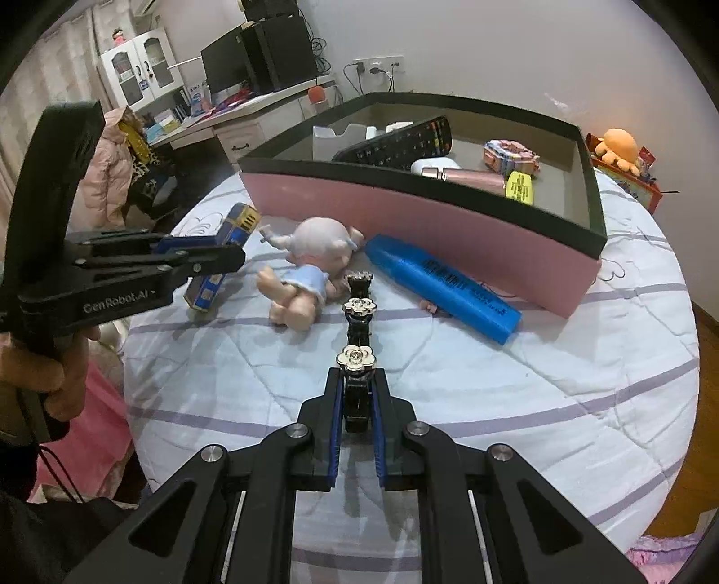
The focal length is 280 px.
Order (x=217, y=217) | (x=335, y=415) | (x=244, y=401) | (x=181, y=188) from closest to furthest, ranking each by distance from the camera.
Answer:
(x=335, y=415)
(x=244, y=401)
(x=217, y=217)
(x=181, y=188)

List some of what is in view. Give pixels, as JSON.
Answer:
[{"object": "orange plush toy", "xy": [620, 146]}]

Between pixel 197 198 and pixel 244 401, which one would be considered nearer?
pixel 244 401

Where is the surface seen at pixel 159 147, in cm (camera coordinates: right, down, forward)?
(-128.2, -105.3, 125.0)

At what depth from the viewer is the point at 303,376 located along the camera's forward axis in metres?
0.14

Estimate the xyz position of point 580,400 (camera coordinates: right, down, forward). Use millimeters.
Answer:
(114, 46, 99)

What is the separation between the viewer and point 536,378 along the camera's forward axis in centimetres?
11.3

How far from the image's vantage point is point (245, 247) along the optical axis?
0.22m

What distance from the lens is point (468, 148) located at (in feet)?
0.85

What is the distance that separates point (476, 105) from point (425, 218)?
23.4 cm

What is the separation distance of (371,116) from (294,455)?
40.2cm

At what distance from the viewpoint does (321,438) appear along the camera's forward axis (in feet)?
0.26

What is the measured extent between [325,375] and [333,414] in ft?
0.16

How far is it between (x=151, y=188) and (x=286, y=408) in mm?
1760

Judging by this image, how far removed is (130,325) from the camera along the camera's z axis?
0.20 meters

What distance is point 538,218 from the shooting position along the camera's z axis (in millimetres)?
104

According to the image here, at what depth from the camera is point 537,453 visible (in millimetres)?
92
